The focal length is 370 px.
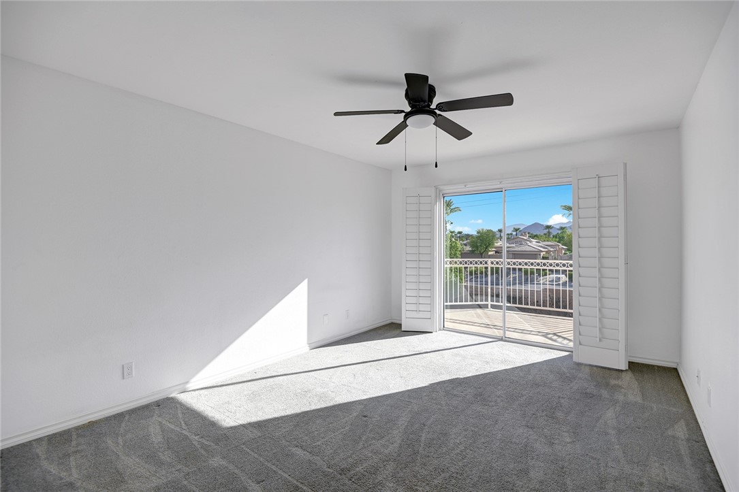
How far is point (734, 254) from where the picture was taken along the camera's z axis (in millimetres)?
1874

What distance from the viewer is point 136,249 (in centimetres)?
289

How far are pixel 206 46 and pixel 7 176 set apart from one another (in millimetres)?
1467

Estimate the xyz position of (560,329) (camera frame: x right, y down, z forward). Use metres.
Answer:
(2.54, 1.11, 4.98)

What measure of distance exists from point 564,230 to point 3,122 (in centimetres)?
518

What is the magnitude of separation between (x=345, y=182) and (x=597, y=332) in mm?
3401

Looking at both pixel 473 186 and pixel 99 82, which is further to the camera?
pixel 473 186

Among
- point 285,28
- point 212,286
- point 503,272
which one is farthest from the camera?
point 503,272

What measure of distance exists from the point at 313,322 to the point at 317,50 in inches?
123

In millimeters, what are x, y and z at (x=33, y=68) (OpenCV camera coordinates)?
(-2179, -1154, 2420)

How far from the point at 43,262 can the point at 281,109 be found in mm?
2050

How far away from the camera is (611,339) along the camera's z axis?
3756mm

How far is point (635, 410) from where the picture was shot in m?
2.81

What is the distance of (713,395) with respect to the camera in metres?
2.27

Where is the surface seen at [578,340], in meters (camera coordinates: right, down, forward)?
(2.20, 1.00, 3.92)

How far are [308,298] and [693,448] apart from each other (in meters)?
3.53

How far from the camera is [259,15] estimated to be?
1.94 metres

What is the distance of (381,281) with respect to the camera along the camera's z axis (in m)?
5.68

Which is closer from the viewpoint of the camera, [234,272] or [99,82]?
[99,82]

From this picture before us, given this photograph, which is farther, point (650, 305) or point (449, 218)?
point (449, 218)

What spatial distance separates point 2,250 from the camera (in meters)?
2.28

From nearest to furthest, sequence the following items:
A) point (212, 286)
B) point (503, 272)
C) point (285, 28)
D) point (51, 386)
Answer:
point (285, 28), point (51, 386), point (212, 286), point (503, 272)

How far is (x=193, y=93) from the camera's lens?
2.92 m
